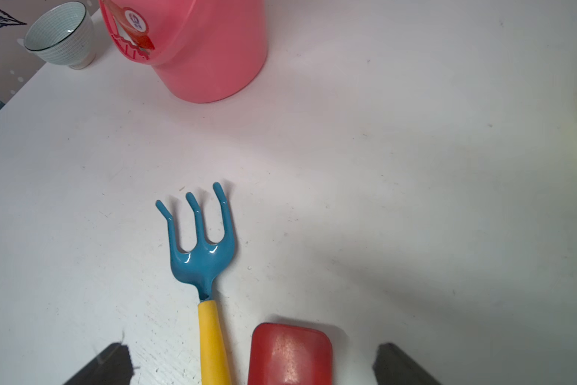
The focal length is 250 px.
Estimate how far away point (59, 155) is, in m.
0.374
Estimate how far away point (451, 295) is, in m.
0.206
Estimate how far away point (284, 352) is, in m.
0.205
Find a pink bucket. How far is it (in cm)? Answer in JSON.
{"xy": [196, 34], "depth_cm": 24.2}
